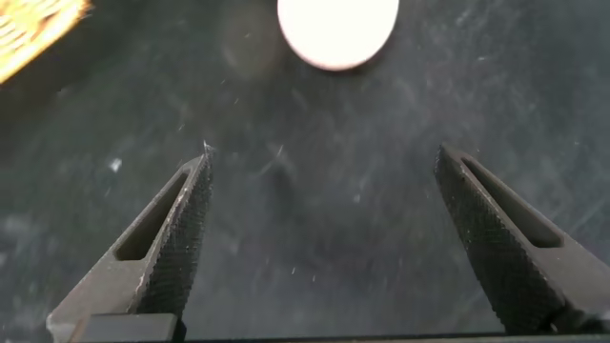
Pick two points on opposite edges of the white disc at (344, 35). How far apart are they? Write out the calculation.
Physical size ≈ 6.1 cm
Edge pixels: (284, 35), (389, 35)
Size in pixels = 389 − 284 = 105 px
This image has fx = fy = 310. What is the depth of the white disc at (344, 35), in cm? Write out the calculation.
Distance = focal length × physical size ÷ size in pixels = 310 × 6.1 ÷ 105 = 18.0 cm
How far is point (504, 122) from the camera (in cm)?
22.7
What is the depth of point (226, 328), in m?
0.195
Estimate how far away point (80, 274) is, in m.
0.178
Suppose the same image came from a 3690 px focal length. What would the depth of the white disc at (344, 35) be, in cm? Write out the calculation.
Distance = focal length × physical size ÷ size in pixels = 3690 × 6.1 ÷ 105 = 214.4 cm
